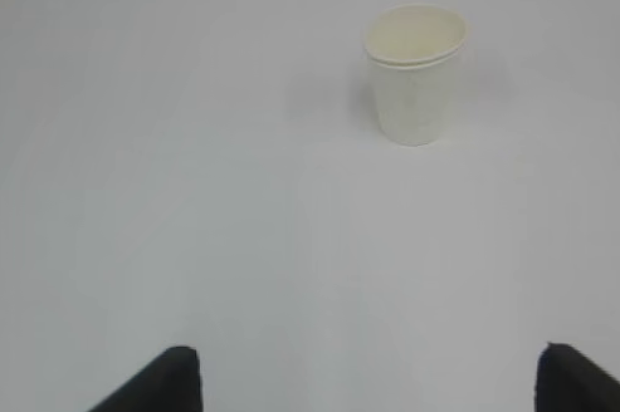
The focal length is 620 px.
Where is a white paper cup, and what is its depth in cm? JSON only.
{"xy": [414, 42], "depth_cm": 47.8}
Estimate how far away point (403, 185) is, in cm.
46.5
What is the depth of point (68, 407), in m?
0.372
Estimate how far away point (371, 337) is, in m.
0.388
